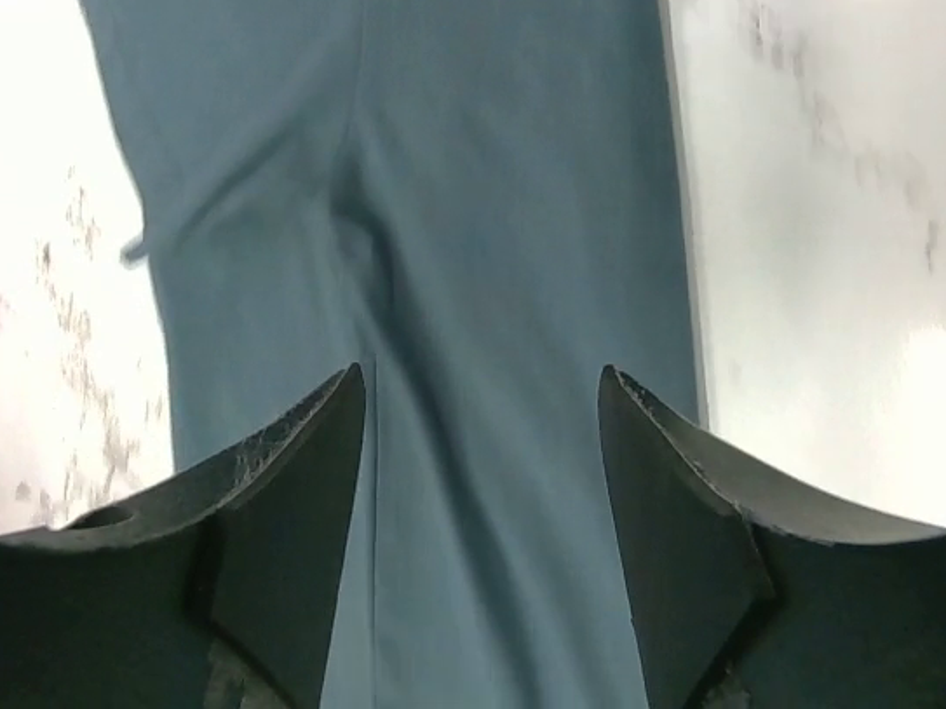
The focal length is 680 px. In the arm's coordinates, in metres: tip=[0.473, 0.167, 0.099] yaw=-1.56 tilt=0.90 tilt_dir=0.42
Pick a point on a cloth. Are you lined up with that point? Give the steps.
Cloth: pixel (384, 86)
Going straight down, the gripper lands at: (594, 342)
Gap right in the image ≈ -0.079 m
Gap up in the image ≈ 0.090 m
Image right, in the arm's axes = (cos(yaw), sin(yaw)) = (cos(-1.56), sin(-1.56)) = (0.011, -1.000)
Image up, in the arm's axes = (-sin(yaw), cos(yaw)) = (1.000, 0.011)
Move = gap right × image right + gap up × image up = -0.079 × (0.011, -1.000) + 0.090 × (1.000, 0.011) = (0.089, 0.080) m
New position = tip + move = (0.473, 0.167) + (0.089, 0.080) = (0.562, 0.247) m
Distance to move = √(0.089² + 0.080²) = 0.120 m
Lined up (within 0.02 m)? 0.120 ≥ 0.02, so no
